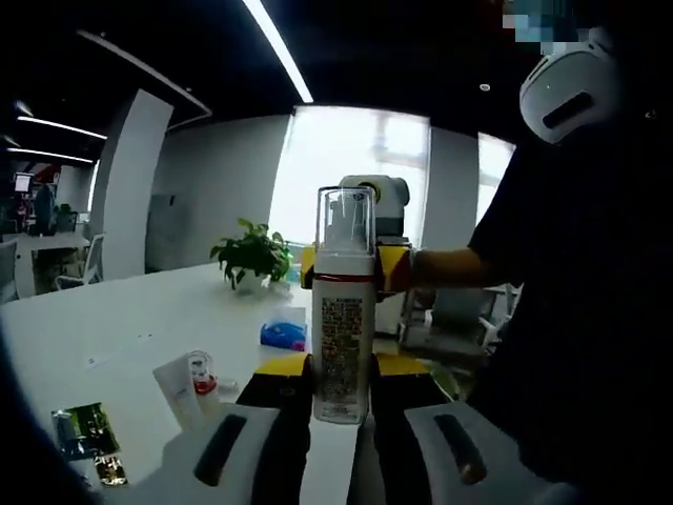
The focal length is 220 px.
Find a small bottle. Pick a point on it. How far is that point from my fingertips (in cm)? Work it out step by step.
Where the fingertips would meet: at (336, 338), depth ≈ 12.4 cm
Small bottle: at (344, 289), depth ≈ 8.9 cm
Forward = object depth − fingertip depth = 8.9 − 12.4 = -3.5 cm
Right of the fingertips ≈ 0.4 cm
Down from the fingertips ≈ -3.5 cm
Straight-line distance = √(forward² + right² + down²) = √((-3.5)² + 0.4² + (-3.5)²) = 5.0 cm
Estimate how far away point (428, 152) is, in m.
2.321
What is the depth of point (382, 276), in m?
0.103
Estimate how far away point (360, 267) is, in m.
0.092
